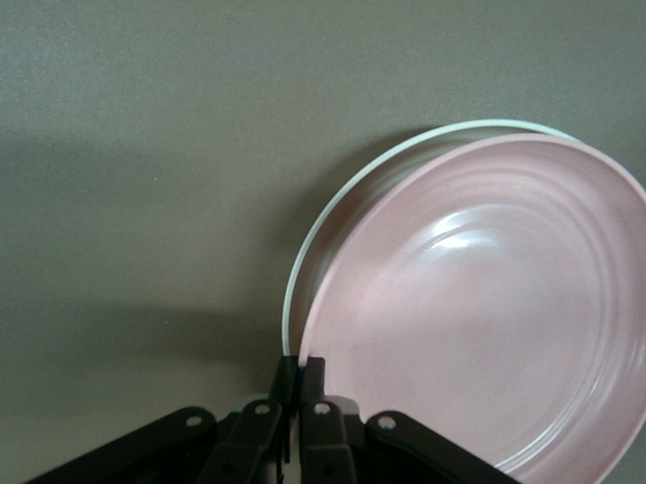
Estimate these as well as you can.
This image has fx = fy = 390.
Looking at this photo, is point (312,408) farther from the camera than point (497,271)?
No
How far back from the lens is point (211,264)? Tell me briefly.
About 19.2 cm.
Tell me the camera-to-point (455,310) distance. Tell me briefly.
Estimated at 18.8 cm.
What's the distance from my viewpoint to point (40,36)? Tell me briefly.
Roughly 16.0 cm.
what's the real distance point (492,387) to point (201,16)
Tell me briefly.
Roughly 22.4 cm.
